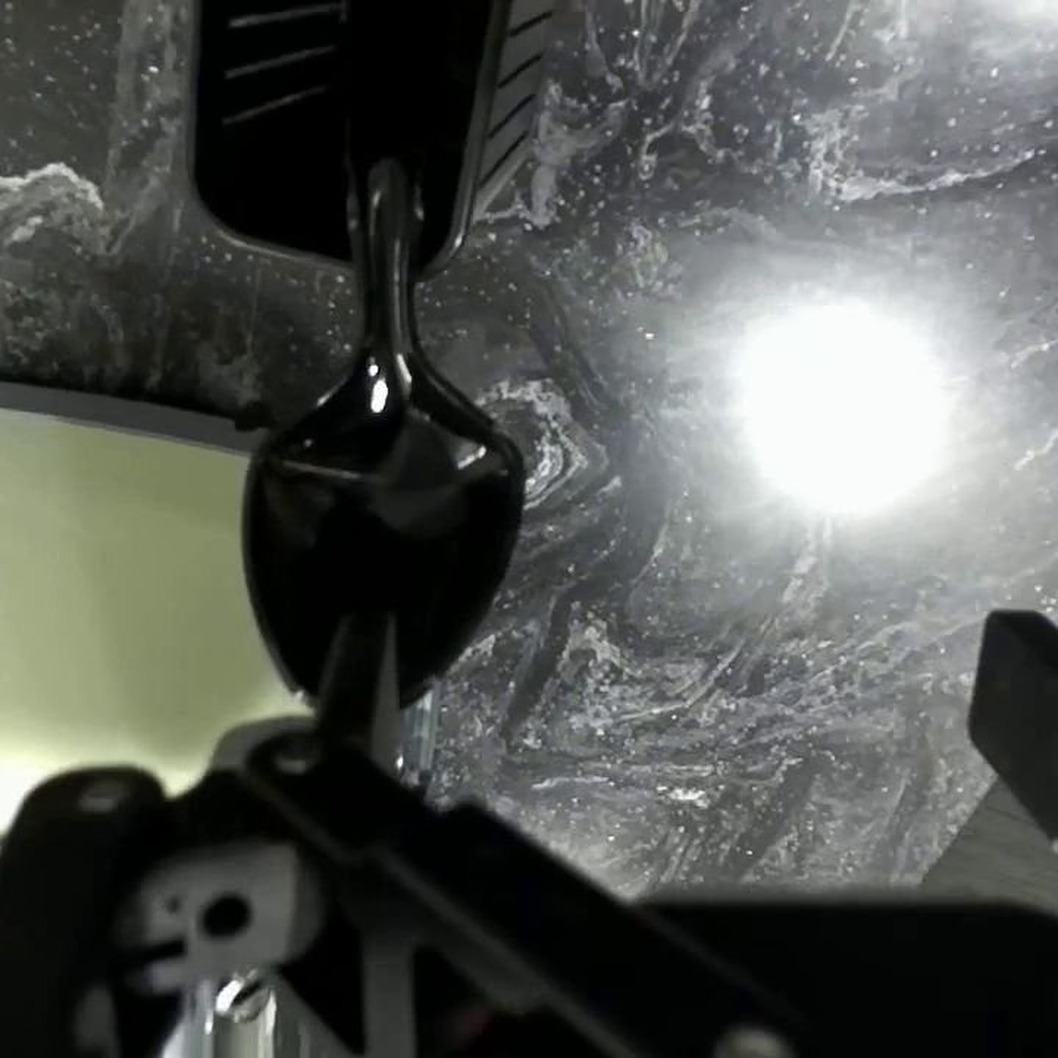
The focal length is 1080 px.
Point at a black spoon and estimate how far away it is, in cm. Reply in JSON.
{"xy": [382, 504], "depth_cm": 21.4}
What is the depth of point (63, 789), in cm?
10.7
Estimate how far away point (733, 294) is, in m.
0.33
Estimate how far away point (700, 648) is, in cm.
39.7
